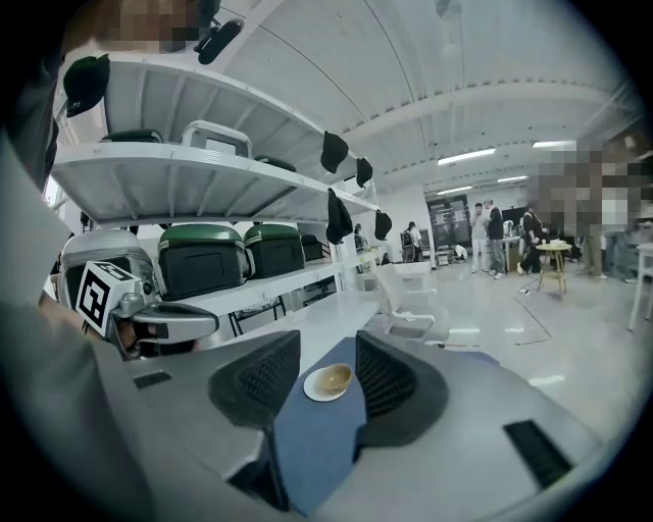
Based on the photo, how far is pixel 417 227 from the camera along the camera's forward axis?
455.5 cm

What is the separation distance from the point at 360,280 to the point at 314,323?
1053mm

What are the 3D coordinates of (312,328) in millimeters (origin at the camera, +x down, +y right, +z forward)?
(448, -86, 944)

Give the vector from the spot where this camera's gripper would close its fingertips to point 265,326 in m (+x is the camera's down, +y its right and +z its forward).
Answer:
(0.446, -0.437, 0.940)

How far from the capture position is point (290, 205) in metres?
0.97

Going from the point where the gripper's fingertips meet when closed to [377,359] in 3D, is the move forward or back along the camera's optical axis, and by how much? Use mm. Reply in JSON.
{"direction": "back", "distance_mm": 25}

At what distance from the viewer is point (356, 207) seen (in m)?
1.24

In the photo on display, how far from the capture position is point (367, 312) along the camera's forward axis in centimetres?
108.1

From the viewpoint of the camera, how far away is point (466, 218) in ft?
12.78

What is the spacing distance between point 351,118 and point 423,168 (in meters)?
2.61

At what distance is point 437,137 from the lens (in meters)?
2.11

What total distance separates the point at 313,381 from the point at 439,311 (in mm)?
1263

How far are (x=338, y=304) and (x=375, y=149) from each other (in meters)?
3.02

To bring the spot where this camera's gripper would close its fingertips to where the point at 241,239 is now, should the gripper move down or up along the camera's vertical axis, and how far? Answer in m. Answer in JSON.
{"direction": "up", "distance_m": 0.127}

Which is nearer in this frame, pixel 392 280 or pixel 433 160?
pixel 392 280

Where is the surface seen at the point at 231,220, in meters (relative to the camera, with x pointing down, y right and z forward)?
(-0.252, -0.623, 0.910)

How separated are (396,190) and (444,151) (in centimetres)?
215.9

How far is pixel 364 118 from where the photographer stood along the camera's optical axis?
1778 millimetres

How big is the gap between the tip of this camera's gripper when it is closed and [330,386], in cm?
49.7

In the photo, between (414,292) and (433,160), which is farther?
(433,160)

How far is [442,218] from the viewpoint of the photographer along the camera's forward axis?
4309 mm

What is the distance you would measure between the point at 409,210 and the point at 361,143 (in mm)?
3087

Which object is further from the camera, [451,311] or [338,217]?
[451,311]

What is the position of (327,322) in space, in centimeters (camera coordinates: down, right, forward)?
(43.6, 0.6, 101.6)

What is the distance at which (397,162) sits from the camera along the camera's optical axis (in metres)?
3.20

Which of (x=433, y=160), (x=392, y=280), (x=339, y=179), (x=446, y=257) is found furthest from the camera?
(x=446, y=257)

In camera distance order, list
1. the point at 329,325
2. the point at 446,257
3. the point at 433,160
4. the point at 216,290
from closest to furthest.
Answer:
the point at 216,290, the point at 329,325, the point at 433,160, the point at 446,257
